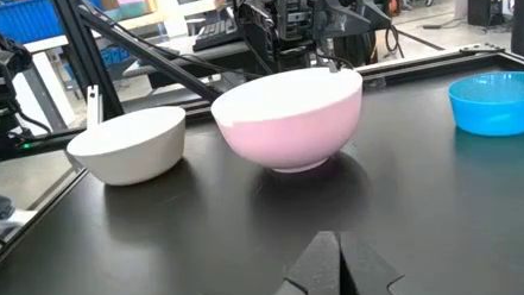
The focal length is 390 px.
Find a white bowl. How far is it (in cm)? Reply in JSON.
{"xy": [130, 149], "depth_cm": 51.0}
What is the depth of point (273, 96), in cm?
55.0
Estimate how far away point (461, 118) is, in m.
0.478
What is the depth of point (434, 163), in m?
0.428
